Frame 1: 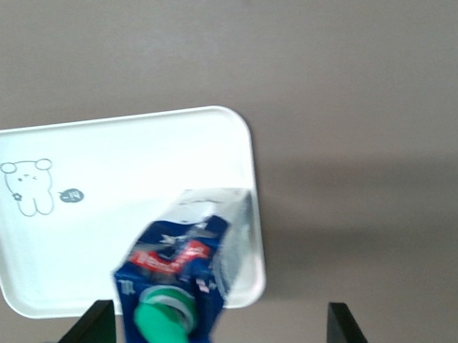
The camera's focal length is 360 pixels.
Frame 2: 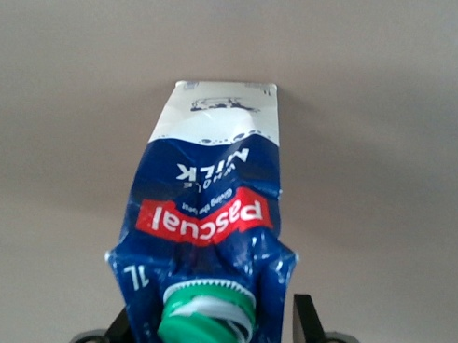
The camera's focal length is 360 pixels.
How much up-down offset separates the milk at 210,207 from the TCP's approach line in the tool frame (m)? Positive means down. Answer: -0.05
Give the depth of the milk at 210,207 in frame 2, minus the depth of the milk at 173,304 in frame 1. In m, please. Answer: -0.06
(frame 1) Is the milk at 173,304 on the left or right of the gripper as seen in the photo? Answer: left
